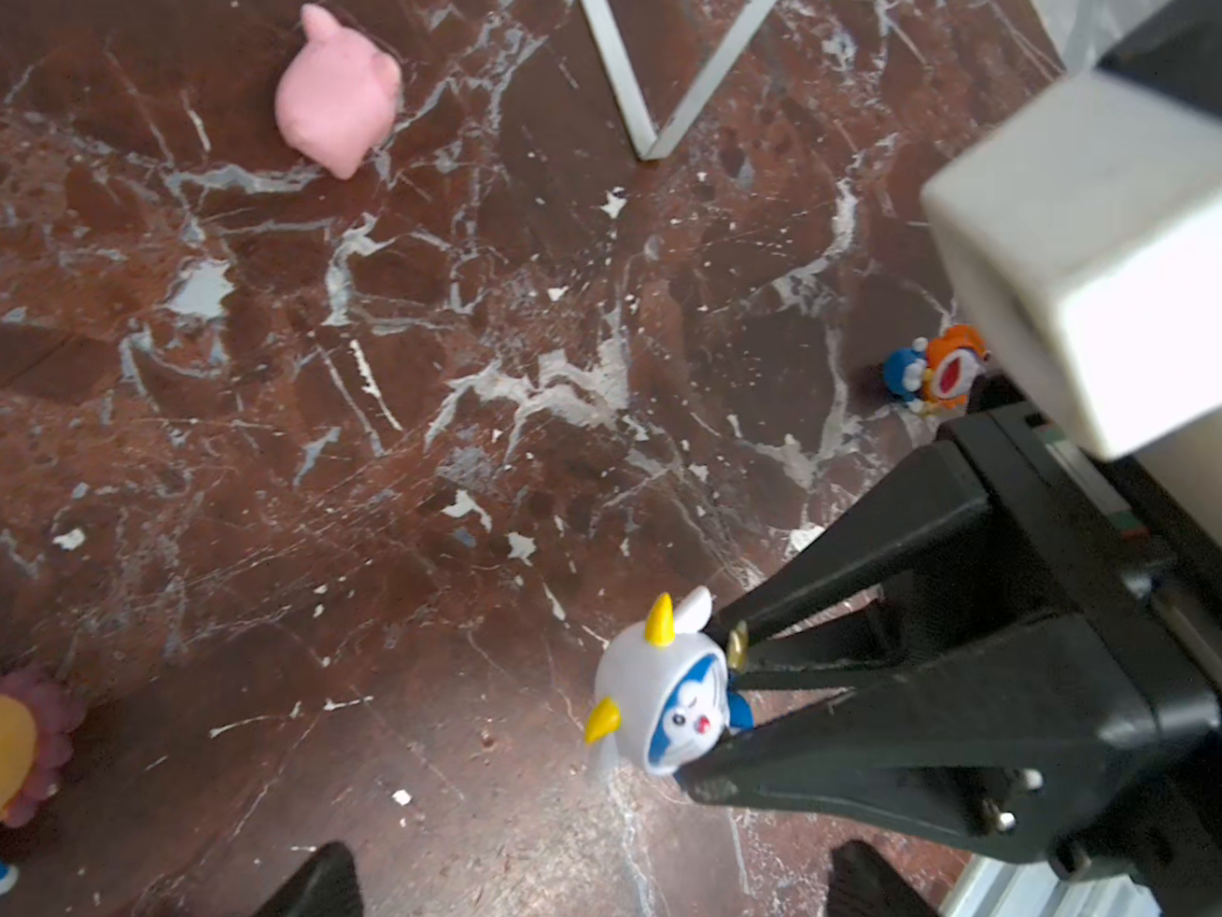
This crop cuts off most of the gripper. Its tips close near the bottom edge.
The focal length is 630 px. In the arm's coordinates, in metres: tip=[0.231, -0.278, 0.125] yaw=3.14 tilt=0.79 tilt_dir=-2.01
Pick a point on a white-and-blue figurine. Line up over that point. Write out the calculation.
White-and-blue figurine: at (669, 706)
Where the gripper would land: (443, 779)
Offset right in the image ~ 0.024 m
Offset up in the image ~ 0.023 m
Image right, in the arm's axes = (cos(yaw), sin(yaw)) = (cos(3.14), sin(3.14)) = (-1.000, 0.002)
Image up, in the arm's axes = (-sin(yaw), cos(yaw)) = (-0.002, -1.000)
Move = offset right * image right + offset up * image up = 0.024 * (-1.000, 0.002) + 0.023 * (-0.002, -1.000) = (-0.024, -0.023) m
Target = tip + move = (0.231, -0.278) + (-0.024, -0.023) = (0.207, -0.301) m
Distance to move = sqrt((-0.024)**2 + (-0.023)**2) = 0.033 m
Lined up before moving (within 0.02 m)? 0.033 >= 0.02, so no
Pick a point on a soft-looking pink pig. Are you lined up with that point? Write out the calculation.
Soft-looking pink pig: at (340, 84)
Where the gripper would land: (443, 779)
Offset right in the image ~ -0.048 m
Offset up in the image ~ 0.200 m
Image right, in the arm's axes = (cos(yaw), sin(yaw)) = (cos(3.14), sin(3.14)) = (-1.000, 0.002)
Image up, in the arm's axes = (-sin(yaw), cos(yaw)) = (-0.002, -1.000)
Move = offset right * image right + offset up * image up = -0.048 * (-1.000, 0.002) + 0.200 * (-0.002, -1.000) = (0.048, -0.200) m
Target = tip + move = (0.231, -0.278) + (0.048, -0.200) = (0.279, -0.478) m
Distance to move = sqrt(0.048**2 + (-0.200)**2) = 0.206 m
Lined up (within 0.02 m)? 0.206 >= 0.02, so no
